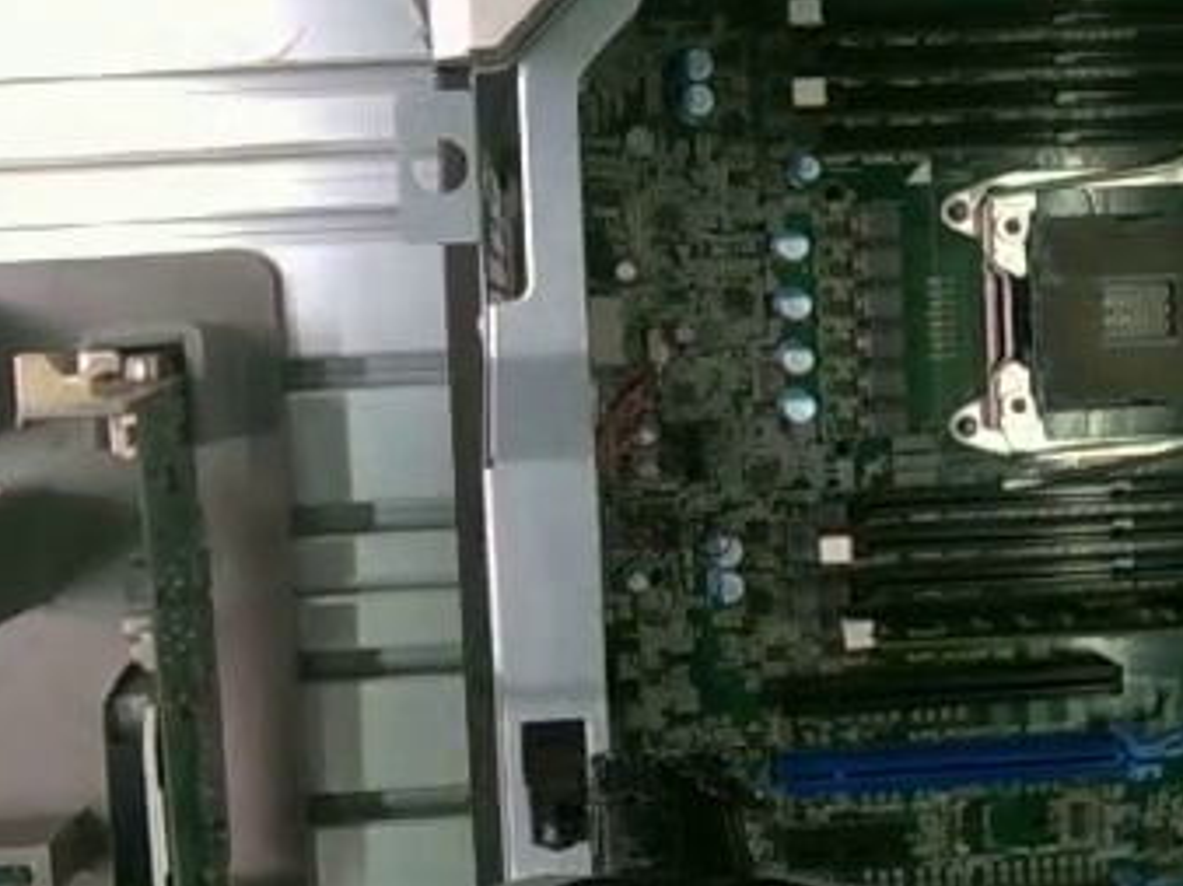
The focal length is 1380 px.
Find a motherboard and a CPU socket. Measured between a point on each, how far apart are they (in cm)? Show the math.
Motherboard: at (1121, 358), depth ≈ 35.9 cm
CPU socket: at (1146, 295), depth ≈ 35.9 cm
Gap across the image ≈ 1.8 cm
Depth gap = 35.9 - 35.9 = 0.0 cm
Straight-line distance = √(gap across the image² + depth gap²) = √(1.8² + 0.0²) = 1.8 cm
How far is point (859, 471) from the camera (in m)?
0.360
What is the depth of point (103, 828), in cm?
37.3
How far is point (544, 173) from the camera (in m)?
0.221
